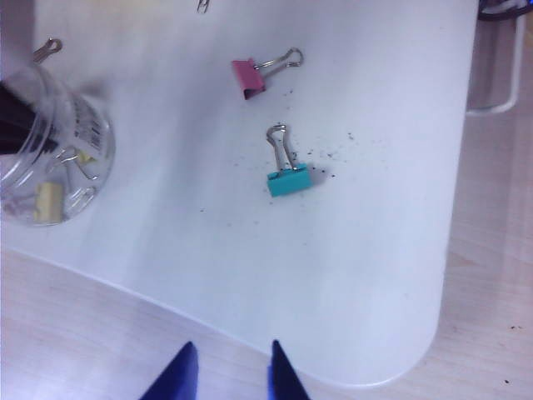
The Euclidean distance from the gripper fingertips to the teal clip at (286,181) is 14.2 centimetres.
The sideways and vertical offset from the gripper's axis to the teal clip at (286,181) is 1.5 centimetres to the right and 2.8 centimetres down.
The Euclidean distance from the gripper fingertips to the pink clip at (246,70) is 20.7 centimetres.
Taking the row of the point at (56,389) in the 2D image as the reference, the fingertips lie above it.
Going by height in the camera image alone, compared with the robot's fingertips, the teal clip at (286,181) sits higher.
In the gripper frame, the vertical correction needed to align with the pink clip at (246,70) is 2.1 centimetres up.
